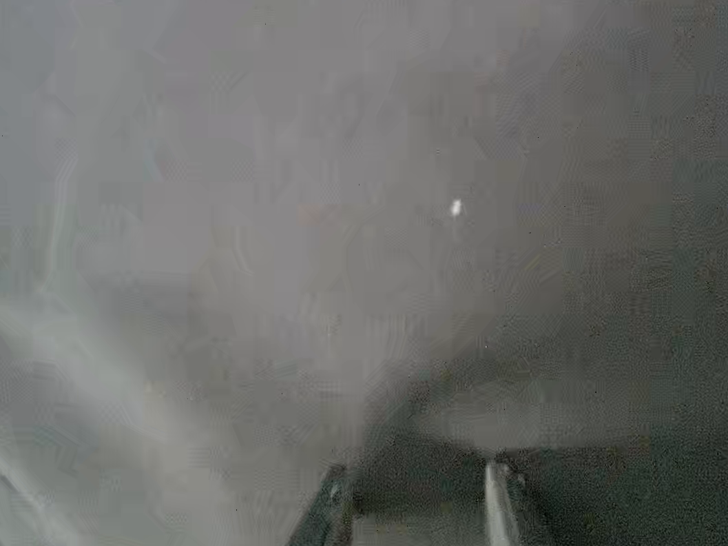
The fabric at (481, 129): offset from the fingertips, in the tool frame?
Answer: Right by 1.2 centimetres, up by 6.3 centimetres, forward by 2.5 centimetres
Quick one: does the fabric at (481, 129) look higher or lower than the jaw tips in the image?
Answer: Higher
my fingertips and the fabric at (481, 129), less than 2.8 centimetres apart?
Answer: No
